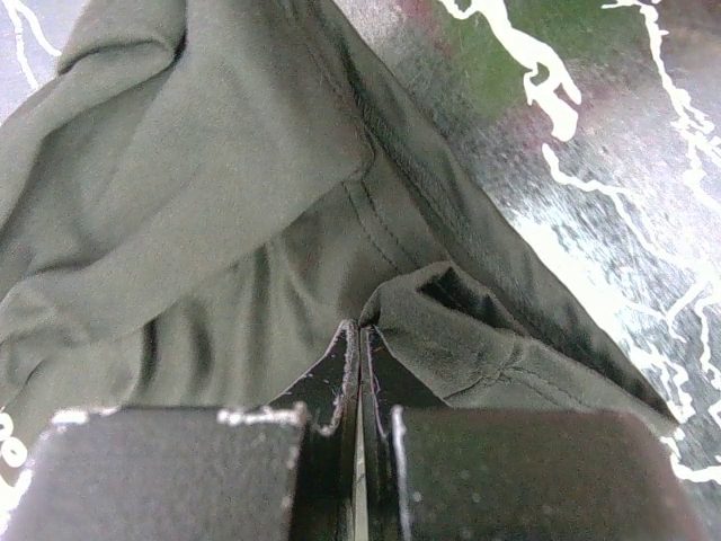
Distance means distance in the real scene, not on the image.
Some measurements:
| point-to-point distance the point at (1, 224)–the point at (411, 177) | 15.1 centimetres |
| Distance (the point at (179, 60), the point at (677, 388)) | 19.8 centimetres |
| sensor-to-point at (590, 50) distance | 13.3 centimetres |
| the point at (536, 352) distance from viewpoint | 14.1 centimetres |
